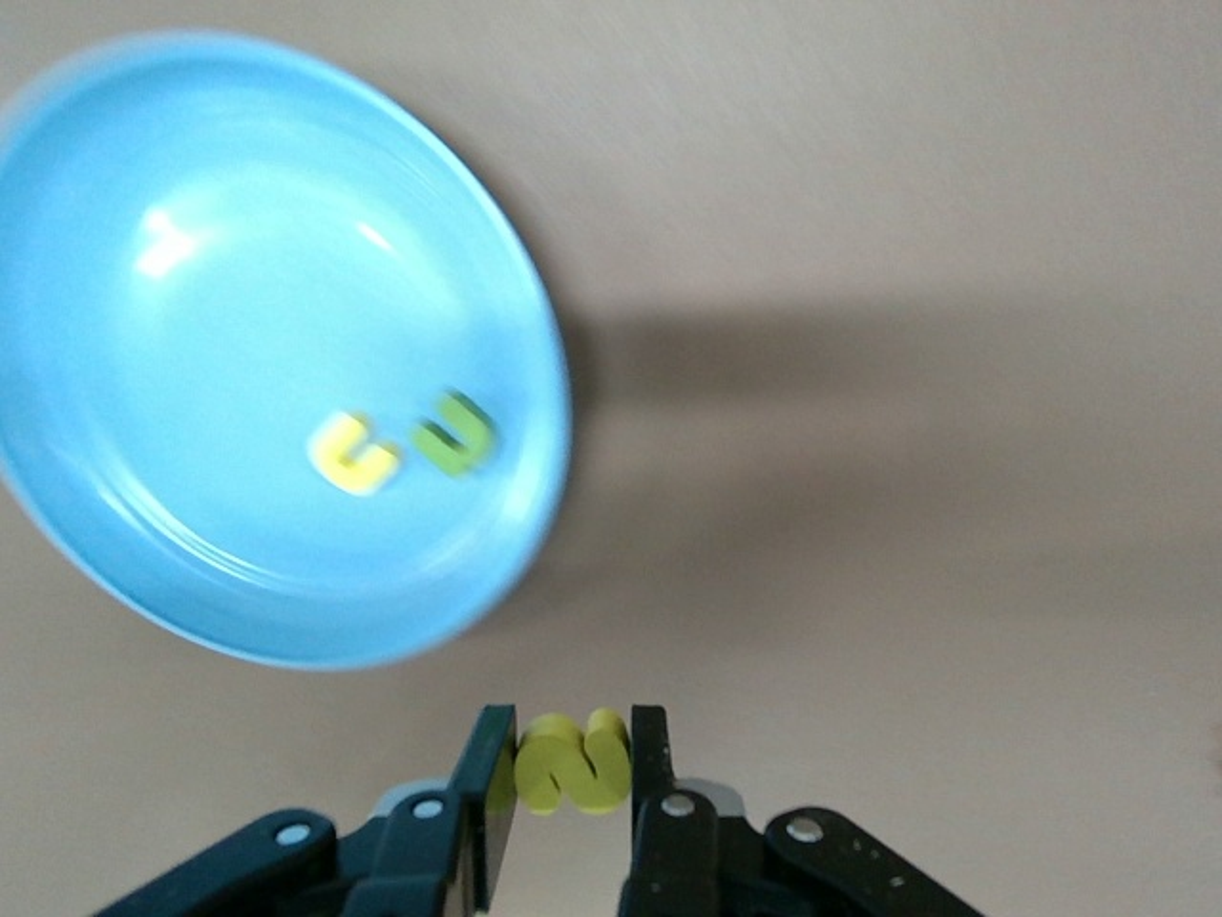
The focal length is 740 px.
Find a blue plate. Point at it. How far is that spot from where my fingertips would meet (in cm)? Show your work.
Where the fingertips would meet: at (570, 746), depth ≈ 16.4 cm
Blue plate: at (287, 383), depth ≈ 24.6 cm
Ahead = object depth - fingertip depth = 24.6 - 16.4 = 8.2 cm
Right of the fingertips ≈ -10.0 cm
Down from the fingertips ≈ -9.0 cm
Distance = √(ahead² + right² + down²) = √(8.2² + (-10.0)² + (-9.0)²) = 15.8 cm
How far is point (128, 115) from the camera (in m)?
0.215
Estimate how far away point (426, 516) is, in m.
0.256
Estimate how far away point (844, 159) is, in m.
0.216
